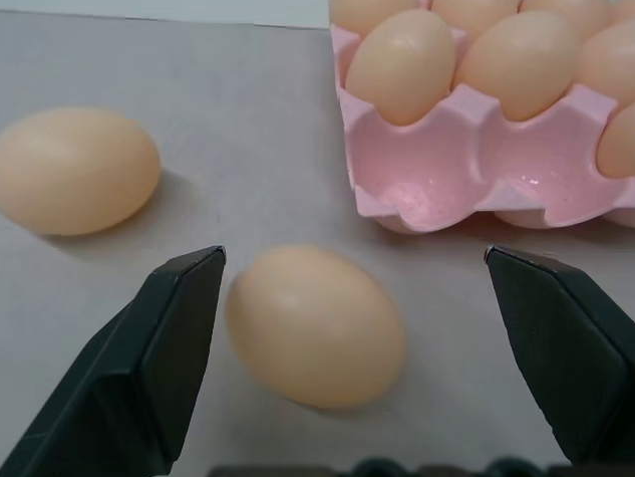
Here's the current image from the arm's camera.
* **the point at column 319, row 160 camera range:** 16.2 centimeters.
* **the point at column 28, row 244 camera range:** 12.6 centimeters.
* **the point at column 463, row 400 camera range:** 11.1 centimeters.
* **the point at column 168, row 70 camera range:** 18.5 centimeters.
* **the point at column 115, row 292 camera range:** 12.1 centimeters.
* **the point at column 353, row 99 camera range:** 14.1 centimeters.
